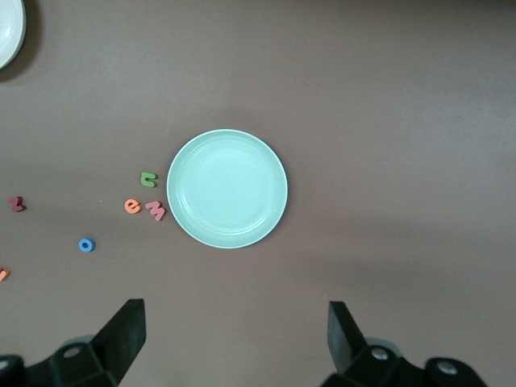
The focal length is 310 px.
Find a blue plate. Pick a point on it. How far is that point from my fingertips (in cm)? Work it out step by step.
Where the fingertips would meet: pixel (239, 308), depth ~ 16.4 cm
Blue plate: pixel (226, 181), depth ~ 52.8 cm
Ahead = object depth - fingertip depth = 52.8 - 16.4 = 36.4 cm
Right of the fingertips ~ -4.5 cm
Down from the fingertips ~ -8.1 cm
Distance = sqrt(ahead**2 + right**2 + down**2) = sqrt(36.4**2 + (-4.5)**2 + (-8.1)**2) = 37.6 cm
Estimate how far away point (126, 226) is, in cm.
55.9
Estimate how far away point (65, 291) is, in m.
0.589
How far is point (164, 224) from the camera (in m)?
0.555
